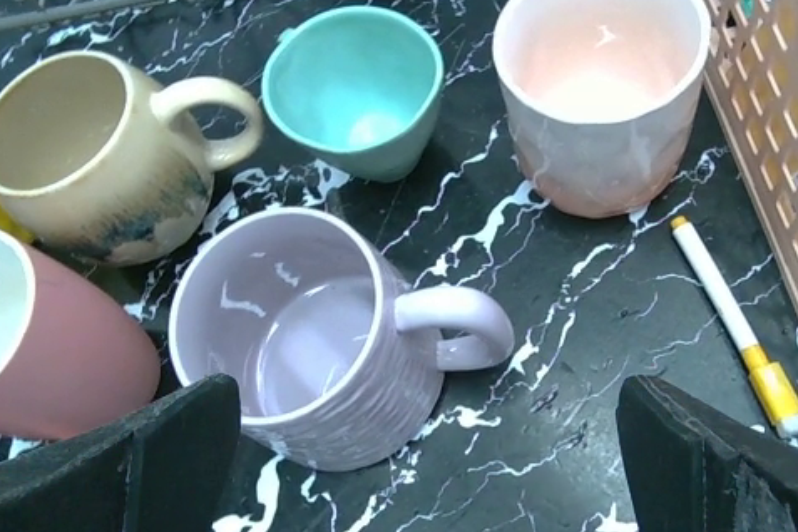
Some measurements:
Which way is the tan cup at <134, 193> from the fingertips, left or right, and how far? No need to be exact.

15 centimetres left

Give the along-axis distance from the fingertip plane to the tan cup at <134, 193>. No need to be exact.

16 centimetres

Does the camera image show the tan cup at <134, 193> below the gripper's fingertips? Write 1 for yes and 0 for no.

0

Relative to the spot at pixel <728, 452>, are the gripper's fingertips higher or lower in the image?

higher

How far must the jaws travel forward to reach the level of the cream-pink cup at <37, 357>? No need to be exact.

7 centimetres

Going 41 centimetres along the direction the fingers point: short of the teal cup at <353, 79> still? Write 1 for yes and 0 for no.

0

